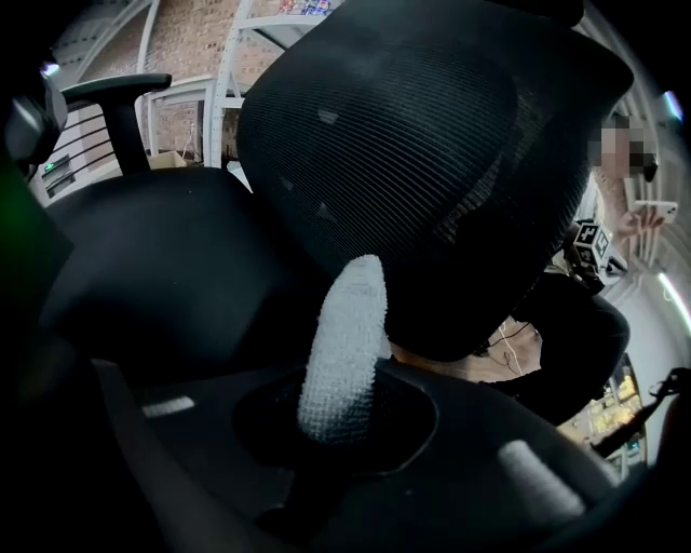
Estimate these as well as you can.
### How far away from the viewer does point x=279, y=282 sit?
About 0.159 m from the camera.

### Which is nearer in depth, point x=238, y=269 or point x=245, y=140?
It looks like point x=238, y=269 is nearer.

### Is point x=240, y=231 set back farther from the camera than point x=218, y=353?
yep

